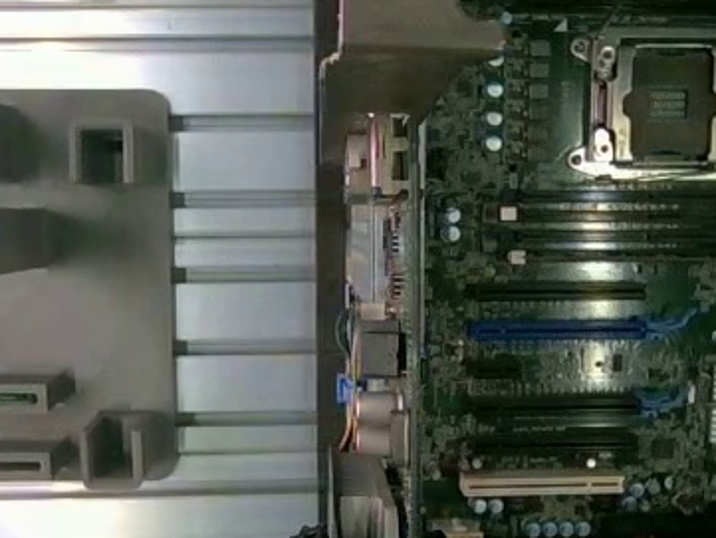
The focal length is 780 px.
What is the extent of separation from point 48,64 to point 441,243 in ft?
0.736

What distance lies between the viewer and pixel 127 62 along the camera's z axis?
1.349 feet

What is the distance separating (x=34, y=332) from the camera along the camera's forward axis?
41.1cm

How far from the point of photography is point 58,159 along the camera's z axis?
1.332 ft

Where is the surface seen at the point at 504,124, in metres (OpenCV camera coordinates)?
(0.074, -0.073, 0.405)

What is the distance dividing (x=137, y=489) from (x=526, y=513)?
21.5 cm

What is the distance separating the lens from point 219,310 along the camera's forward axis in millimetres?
423

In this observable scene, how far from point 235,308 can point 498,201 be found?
0.150 meters

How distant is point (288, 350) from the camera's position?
42.7 cm

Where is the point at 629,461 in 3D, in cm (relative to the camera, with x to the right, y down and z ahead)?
(14.8, 10.5, 42.2)

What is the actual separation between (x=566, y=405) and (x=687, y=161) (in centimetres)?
14.1

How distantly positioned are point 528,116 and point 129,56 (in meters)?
0.208

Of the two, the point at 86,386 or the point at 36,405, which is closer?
the point at 36,405

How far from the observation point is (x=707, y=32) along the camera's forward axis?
408 millimetres

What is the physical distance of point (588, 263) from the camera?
41.2cm

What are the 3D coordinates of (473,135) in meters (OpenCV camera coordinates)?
(0.058, -0.067, 0.405)

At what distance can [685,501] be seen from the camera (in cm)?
42.3

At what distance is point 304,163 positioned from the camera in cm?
42.2

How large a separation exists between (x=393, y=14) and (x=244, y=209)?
1.024ft
